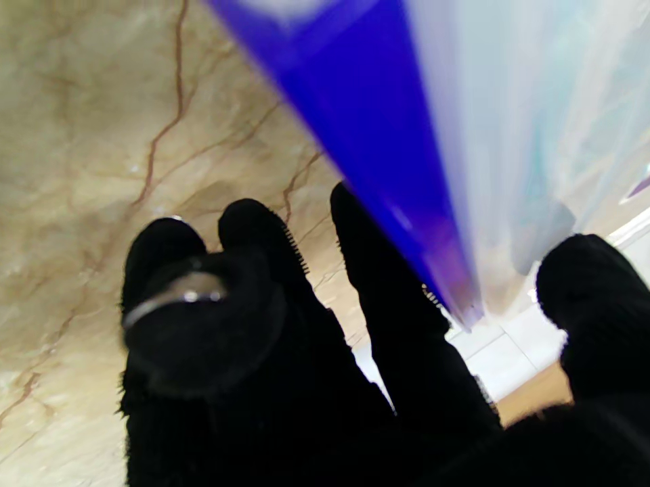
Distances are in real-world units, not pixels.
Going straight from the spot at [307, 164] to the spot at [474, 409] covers 97 millimetres.
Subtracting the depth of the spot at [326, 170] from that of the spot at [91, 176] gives -43 millimetres.
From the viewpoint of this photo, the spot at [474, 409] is 91 millimetres away.
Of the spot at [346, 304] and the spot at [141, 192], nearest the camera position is the spot at [141, 192].
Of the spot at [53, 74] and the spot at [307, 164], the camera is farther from the spot at [307, 164].
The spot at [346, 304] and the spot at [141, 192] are 183 millimetres apart.
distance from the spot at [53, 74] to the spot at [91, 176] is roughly 29 millimetres
